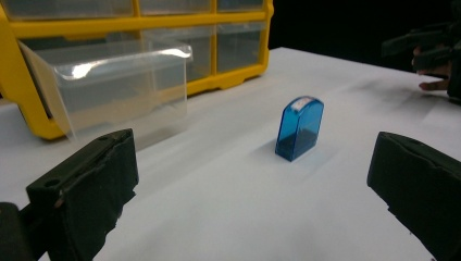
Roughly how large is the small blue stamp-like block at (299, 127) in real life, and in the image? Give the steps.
Real size: about 6.7 cm
Edge pixels: (293, 160), (306, 96)
Size in the image = sqrt((306 - 293)^2 + (160 - 96)^2) = 65 px
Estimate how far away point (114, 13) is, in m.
0.258
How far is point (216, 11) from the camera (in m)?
0.356
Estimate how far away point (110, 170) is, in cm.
7.4
